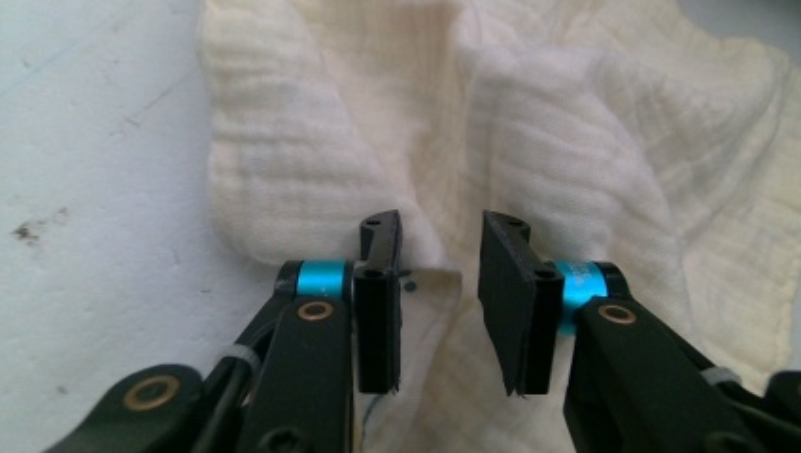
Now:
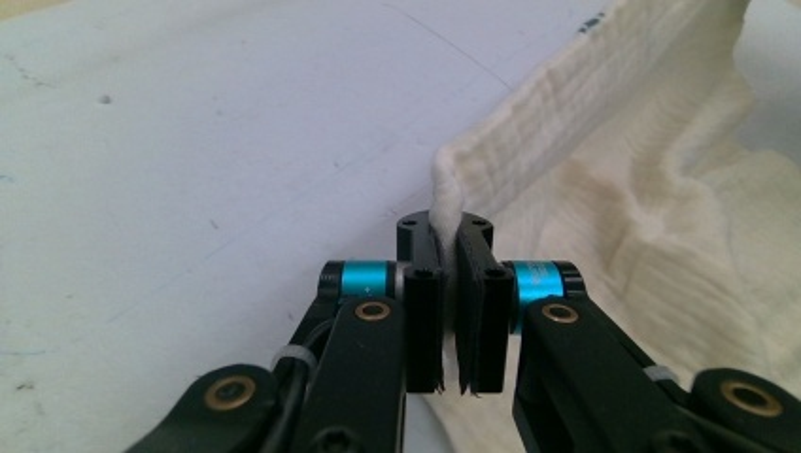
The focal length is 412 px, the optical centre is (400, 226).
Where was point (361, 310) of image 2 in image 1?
on the gripper
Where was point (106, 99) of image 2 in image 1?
out of view
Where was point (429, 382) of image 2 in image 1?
on the gripper
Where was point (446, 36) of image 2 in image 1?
out of view
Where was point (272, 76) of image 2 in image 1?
out of view
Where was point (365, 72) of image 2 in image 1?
out of view
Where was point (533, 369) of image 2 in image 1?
on the gripper
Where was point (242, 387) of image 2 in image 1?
on the gripper
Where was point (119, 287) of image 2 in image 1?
out of view
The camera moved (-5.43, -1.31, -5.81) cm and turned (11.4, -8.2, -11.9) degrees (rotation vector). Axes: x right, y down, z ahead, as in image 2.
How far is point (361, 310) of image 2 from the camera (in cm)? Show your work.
In image 1: it moves with the camera, so can't triangulate
Depth by eye ≈ 7.3 cm
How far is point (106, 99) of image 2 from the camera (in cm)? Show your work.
In image 1: out of view, so can't triangulate
Depth by eye ≈ 21.6 cm
